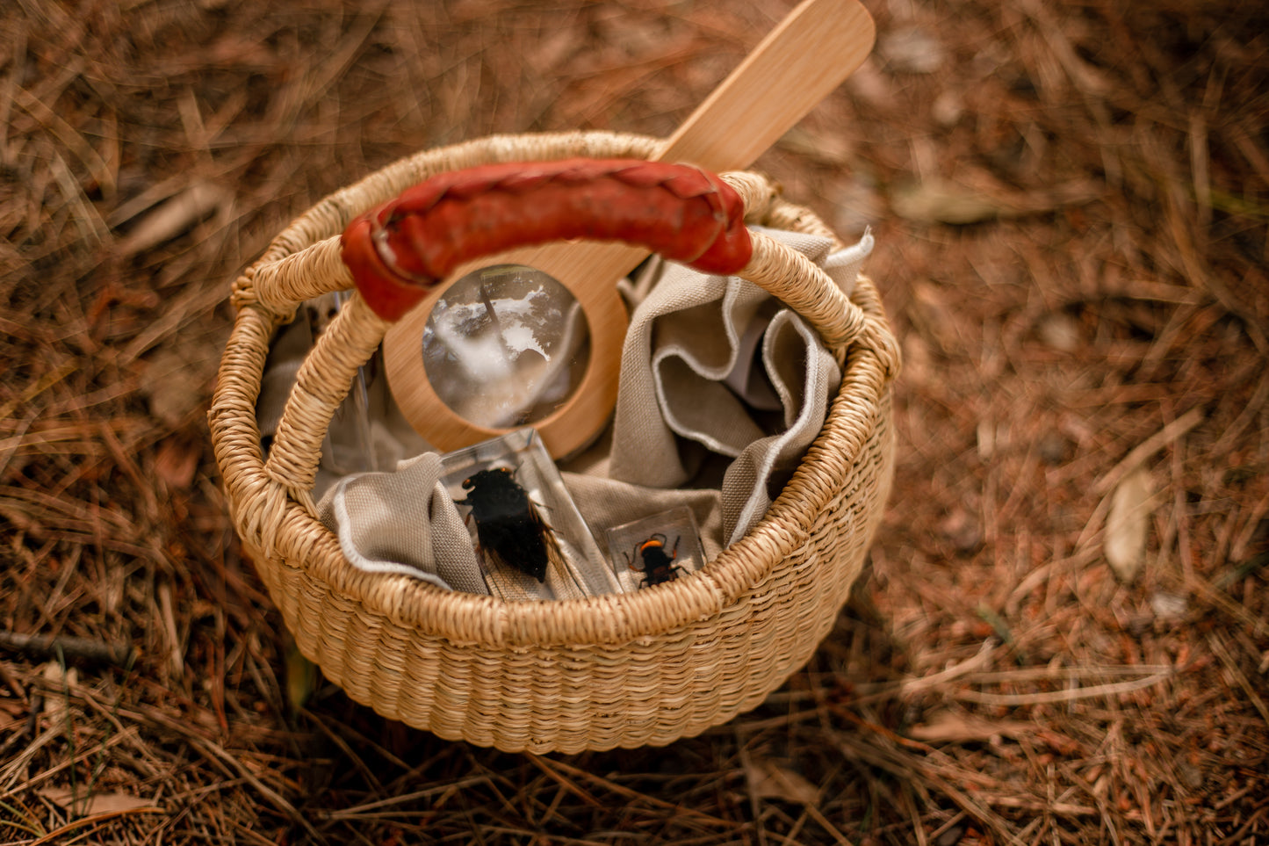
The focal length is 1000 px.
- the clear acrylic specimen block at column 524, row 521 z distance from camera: 35cm.
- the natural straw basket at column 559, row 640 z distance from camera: 30cm.
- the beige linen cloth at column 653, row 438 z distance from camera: 38cm.
